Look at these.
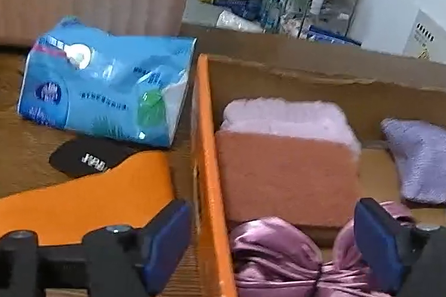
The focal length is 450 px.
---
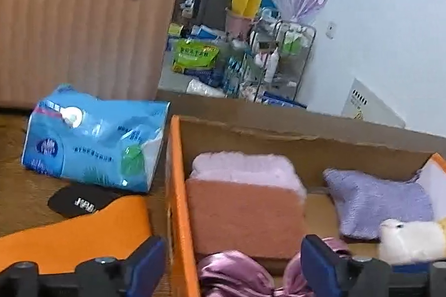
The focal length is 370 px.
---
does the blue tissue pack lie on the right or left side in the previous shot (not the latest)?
left

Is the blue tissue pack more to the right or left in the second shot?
left

